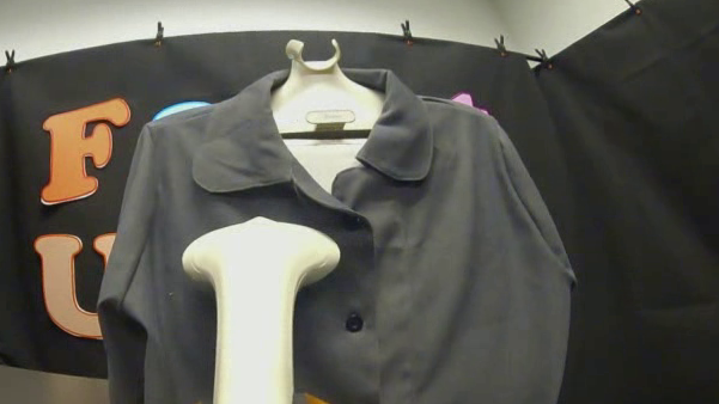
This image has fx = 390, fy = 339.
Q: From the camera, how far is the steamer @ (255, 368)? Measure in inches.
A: 4.8 inches.
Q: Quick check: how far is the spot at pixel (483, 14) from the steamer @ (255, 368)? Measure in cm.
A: 227.8 centimetres.
